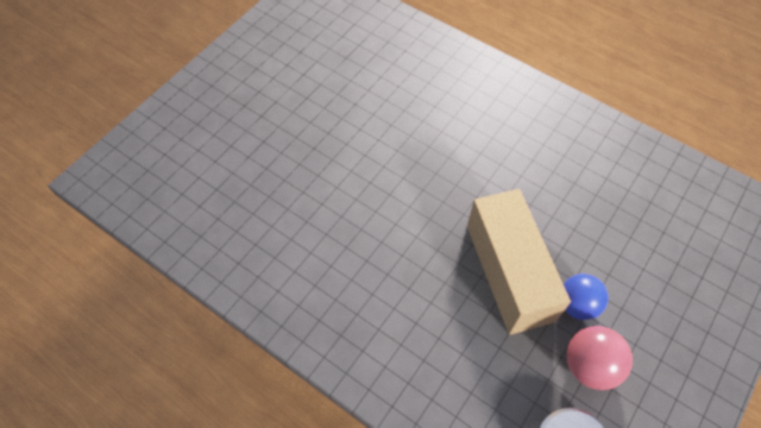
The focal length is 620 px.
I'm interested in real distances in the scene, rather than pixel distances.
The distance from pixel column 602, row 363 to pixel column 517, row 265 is 143 millimeters.
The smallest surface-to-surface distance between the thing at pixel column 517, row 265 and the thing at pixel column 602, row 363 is 30 millimeters.
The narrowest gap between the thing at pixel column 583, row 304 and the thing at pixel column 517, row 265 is 9 millimeters.
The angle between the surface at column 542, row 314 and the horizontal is 89°.
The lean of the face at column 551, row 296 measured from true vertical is 90°.
